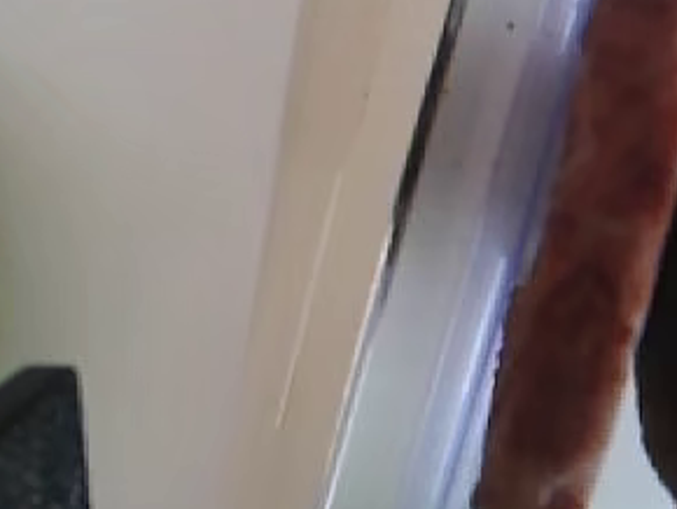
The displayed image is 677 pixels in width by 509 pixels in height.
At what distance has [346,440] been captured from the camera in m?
0.236

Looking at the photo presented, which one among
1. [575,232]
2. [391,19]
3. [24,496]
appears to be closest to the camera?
[24,496]

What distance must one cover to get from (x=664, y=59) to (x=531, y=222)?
94 mm

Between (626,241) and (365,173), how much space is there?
9.3 cm

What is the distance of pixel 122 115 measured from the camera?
0.697 feet

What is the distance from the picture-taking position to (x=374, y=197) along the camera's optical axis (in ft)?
0.709

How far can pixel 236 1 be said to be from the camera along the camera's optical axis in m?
0.206

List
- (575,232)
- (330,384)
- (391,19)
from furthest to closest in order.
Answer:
1. (330,384)
2. (391,19)
3. (575,232)

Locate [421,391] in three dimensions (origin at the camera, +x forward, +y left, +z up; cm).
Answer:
(23.3, -1.7, -2.8)

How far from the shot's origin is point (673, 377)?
0.582ft

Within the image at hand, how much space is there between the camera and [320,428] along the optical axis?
232mm

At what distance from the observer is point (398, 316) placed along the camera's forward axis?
0.228 meters

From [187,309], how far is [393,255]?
0.136 ft

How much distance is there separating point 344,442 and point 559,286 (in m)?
0.113

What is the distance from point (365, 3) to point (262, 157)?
35 millimetres

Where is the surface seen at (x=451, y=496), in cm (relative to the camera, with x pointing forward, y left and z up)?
(24.0, -2.4, -5.0)

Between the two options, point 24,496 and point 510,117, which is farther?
point 510,117

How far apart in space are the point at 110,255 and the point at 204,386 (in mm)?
32

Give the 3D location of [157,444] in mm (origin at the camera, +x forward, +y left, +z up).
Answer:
(233, 36, -38)

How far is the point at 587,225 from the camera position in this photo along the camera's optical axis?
0.422 ft

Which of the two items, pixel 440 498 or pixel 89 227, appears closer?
pixel 89 227

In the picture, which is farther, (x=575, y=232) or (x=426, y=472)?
(x=426, y=472)

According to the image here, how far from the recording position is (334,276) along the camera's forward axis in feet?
0.725
